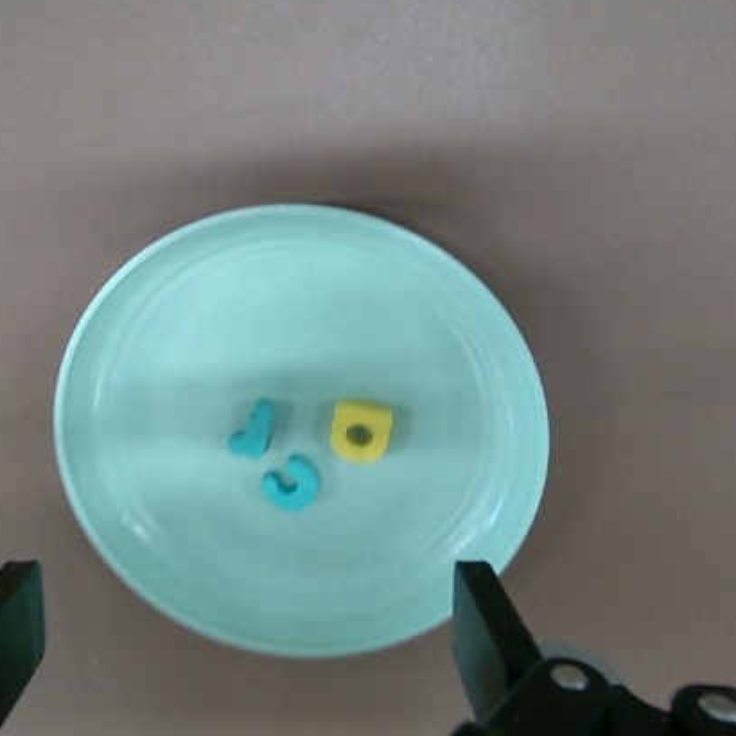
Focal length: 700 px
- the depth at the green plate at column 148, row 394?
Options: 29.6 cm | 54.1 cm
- 29.6 cm
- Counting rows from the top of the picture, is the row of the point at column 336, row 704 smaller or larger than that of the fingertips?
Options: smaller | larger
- larger
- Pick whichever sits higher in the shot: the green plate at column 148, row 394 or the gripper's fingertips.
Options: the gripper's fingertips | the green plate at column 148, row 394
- the green plate at column 148, row 394
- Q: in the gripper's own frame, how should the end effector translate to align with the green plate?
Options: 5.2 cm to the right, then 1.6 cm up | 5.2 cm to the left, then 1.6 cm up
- 5.2 cm to the left, then 1.6 cm up
